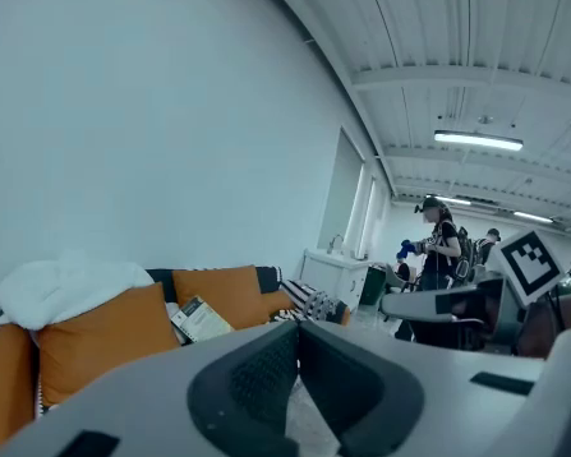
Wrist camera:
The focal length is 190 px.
Tell me if the point at (350, 129) is farther away than the point at (175, 167). Yes or no? Yes.
Distance of the book from camera < 0.5 metres? Yes or no? If something is missing from the image, reply "skip". No.
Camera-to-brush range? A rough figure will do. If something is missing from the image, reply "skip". skip
